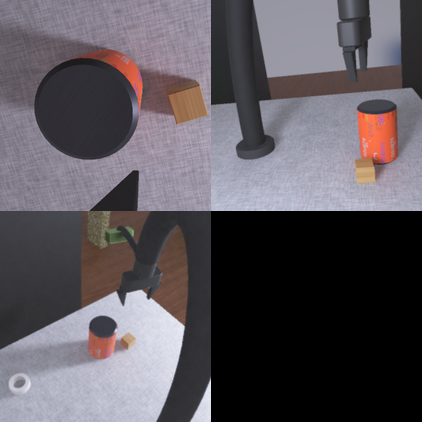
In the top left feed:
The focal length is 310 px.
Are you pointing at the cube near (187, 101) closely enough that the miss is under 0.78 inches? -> yes
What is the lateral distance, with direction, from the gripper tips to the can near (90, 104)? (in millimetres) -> 68 millimetres left
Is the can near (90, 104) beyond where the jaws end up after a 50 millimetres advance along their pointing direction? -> yes
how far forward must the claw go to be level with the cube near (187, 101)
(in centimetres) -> 15.3 centimetres
